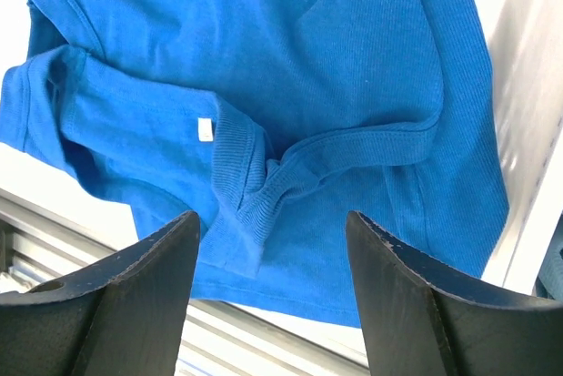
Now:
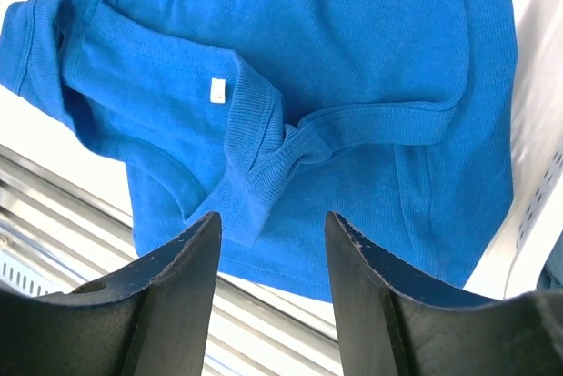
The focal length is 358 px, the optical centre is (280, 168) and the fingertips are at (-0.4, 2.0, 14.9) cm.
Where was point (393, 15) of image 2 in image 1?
[362, 42]
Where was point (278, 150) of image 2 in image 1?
[261, 190]
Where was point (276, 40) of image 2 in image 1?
[255, 75]
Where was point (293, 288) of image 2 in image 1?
[302, 312]
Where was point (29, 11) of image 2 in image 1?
[23, 74]
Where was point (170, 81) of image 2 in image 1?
[160, 124]
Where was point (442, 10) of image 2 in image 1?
[408, 32]
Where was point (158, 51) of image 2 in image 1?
[146, 97]
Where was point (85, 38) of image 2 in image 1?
[78, 92]
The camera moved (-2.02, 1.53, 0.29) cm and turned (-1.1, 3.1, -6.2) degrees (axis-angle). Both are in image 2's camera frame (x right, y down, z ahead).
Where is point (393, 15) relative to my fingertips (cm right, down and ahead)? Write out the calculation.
Same point in image 1: (362, 42)
Lens distortion: small
Corrected for the turn = (362, 42) rotated by (1.1, -3.1, 6.2) degrees = (356, 44)
Parallax in x = 356 - 393 = -37 px
Pixels from centre = 356 - 280 = 76 px
Depth = (focal length * move right - pixels from centre * move ahead) / parallax = (358 * (-2.02) - 76 * 0.29) / (-37) = (-723.16 - 22.04) / (-37) = -745.2 / (-37) = 20.1 cm
Right of the camera = (x - centre x) * depth / focal length = (393 - 280) * 20.1 / 358 = 6.3 cm
Down from the camera = (y - centre y) * depth / focal length = (15 - 168) * 20.1 / 358 = -8.6 cm
From the fingertips = (right, down, depth) - fingertips = (6.3, -8.6, 20.1) - (-0.4, 2.0, 14.9) = (6.7, -10.6, 5.2) cm
If I closed now, would that point be between the fingertips? no
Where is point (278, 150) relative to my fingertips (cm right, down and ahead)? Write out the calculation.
Same point in image 1: (261, 190)
Lens distortion: small
Corrected for the turn = (261, 190) rotated by (1.1, -3.1, 6.2) degrees = (240, 180)
Parallax in x = 240 - 278 = -38 px
Pixels from centre = 240 - 280 = -40 px
Depth = (focal length * move right - pixels from centre * move ahead) / parallax = (358 * (-2.02) - (-40) * 0.29) / (-38) = (-723.16 - (-11.6)) / (-38) = -711.56 / (-38) = 18.7 cm
Right of the camera = (x - centre x) * depth / focal length = (278 - 280) * 18.7 / 358 = -0.1 cm
Down from the camera = (y - centre y) * depth / focal length = (150 - 168) * 18.7 / 358 = -0.9 cm
From the fingertips = (right, down, depth) - fingertips = (-0.1, -0.9, 18.7) - (-0.4, 2.0, 14.9) = (0.3, -2.9, 3.8) cm
If I closed now, would that point be between the fingertips? no
